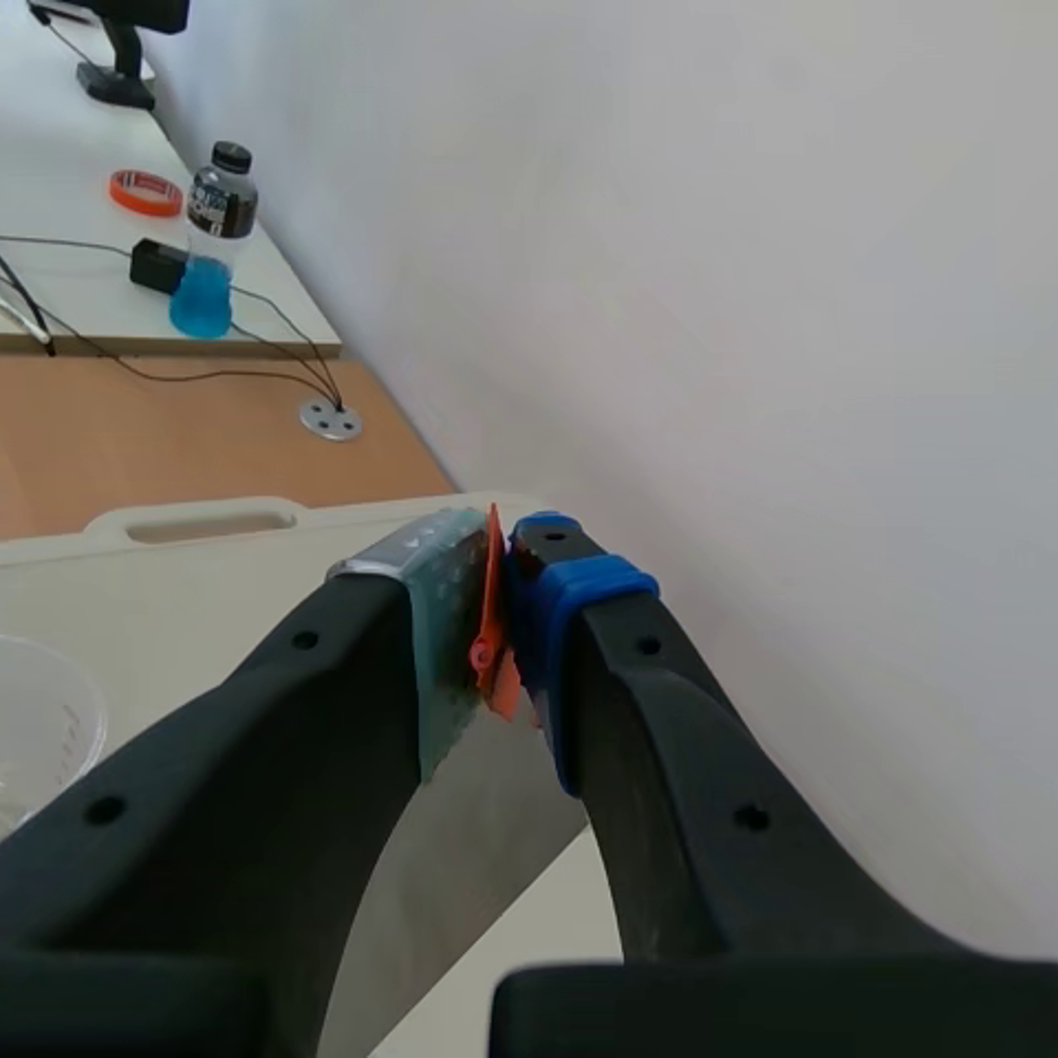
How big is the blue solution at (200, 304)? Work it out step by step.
True span ~ 9.3 cm
Edge pixels: (200, 256), (200, 338)
Span in pixels = 338 - 256 = 82 px
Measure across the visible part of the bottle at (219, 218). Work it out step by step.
True span ~ 22.3 cm
Edge pixels: (200, 335), (232, 144)
Span in pixels = sqrt((232 - 200)**2 + (335 - 144)**2) = 194 px
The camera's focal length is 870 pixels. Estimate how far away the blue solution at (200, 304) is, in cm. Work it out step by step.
Distance = focal length * true span / span in pixels = 870 * 9.3 / 82 = 98.7 cm
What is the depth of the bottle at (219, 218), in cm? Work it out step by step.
Distance = focal length * true span / span in pixels = 870 * 22.3 / 194 = 100.0 cm
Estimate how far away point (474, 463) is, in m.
0.994
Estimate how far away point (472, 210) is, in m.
0.944
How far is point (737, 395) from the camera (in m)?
0.725
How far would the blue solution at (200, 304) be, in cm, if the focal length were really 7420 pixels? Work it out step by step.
Distance = focal length * true span / span in pixels = 7420 * 9.3 / 82 = 841.5 cm
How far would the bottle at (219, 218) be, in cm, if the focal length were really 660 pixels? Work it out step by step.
Distance = focal length * true span / span in pixels = 660 * 22.3 / 194 = 75.9 cm
